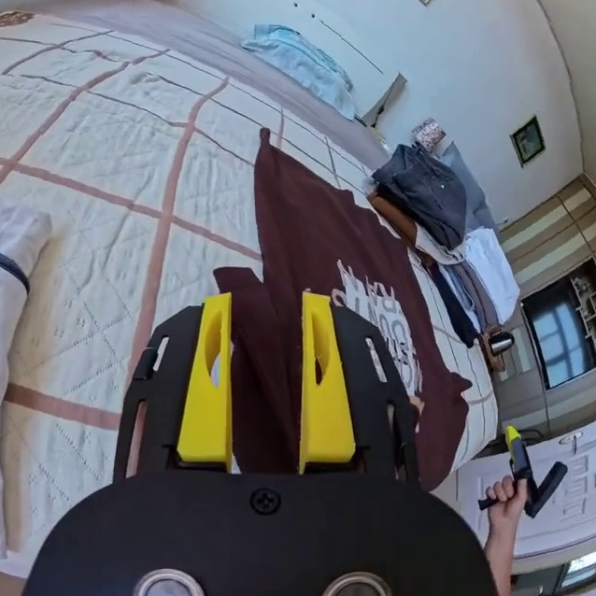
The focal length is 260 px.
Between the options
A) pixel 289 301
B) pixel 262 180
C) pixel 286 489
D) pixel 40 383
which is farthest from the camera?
pixel 262 180

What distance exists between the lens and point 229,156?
0.35 meters

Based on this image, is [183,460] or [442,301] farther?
[442,301]

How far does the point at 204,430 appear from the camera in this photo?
0.06 meters

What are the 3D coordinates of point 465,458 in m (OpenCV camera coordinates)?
(0.457, 0.406, 0.540)

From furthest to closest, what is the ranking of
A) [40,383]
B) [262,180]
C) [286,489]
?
1. [262,180]
2. [40,383]
3. [286,489]

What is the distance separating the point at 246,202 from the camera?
0.33 meters

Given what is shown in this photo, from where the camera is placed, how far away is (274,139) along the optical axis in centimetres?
49.7

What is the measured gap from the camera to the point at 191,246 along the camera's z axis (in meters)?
0.24

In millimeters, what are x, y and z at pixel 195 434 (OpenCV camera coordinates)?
(-27, 37, 61)

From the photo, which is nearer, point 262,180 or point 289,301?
point 289,301

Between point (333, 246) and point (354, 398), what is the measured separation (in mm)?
364

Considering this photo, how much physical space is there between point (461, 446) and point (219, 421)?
26.88 inches

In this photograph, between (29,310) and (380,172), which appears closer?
(29,310)

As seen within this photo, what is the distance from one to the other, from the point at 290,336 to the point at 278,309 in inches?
1.19

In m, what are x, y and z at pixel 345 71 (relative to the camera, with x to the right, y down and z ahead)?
(0.409, -1.601, 1.460)

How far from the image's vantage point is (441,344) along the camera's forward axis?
23.67 inches

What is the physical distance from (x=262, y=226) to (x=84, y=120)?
273 millimetres

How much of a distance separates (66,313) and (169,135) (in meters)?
0.28

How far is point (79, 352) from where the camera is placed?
13.1 cm

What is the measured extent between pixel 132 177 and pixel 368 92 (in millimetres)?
2153

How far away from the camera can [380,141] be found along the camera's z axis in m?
1.81

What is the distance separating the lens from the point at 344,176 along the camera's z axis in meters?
0.68
